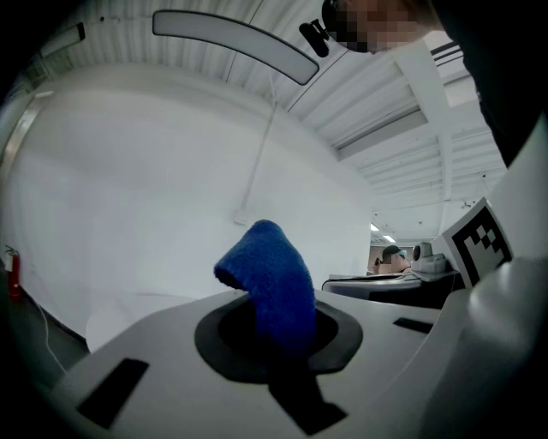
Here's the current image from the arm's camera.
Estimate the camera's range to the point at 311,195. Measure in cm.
The depth is 116.0 centimetres.
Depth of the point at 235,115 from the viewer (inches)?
I'd say 34.8 inches.
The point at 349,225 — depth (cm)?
141.3 centimetres or so.
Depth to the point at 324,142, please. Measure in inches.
Roughly 53.5 inches.
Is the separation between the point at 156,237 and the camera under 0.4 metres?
no
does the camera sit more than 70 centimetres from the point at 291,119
yes
